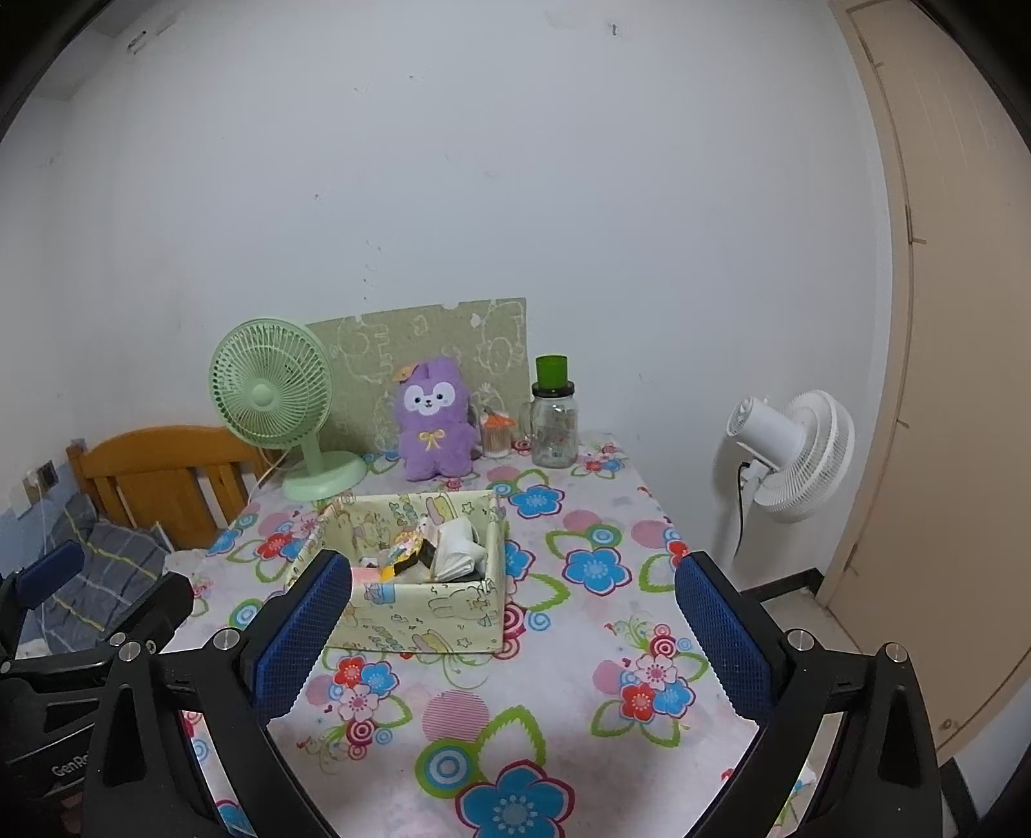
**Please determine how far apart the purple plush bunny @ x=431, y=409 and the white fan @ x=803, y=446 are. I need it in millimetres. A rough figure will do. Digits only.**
726

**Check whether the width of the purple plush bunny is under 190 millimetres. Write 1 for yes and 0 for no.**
1

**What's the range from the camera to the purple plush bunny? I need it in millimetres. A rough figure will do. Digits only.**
678

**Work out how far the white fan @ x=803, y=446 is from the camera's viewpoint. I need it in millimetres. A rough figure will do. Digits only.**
638

